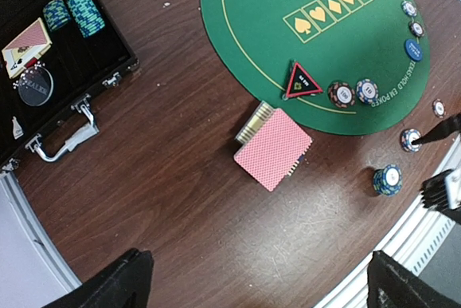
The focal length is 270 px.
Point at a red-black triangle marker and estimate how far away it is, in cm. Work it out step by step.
Position in the image: (302, 84)
Edges: (298, 63), (303, 95)
Size in pixels = sqrt((303 - 298)^2 + (95 - 63)^2) = 32 px
Actual size: about 5.0 cm
Distance = focal length * actual size / size in pixels = 270 * 5.0 / 32 = 42.2 cm
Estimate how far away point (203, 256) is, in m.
0.337
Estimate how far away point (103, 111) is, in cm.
34.3
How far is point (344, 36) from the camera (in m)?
0.441
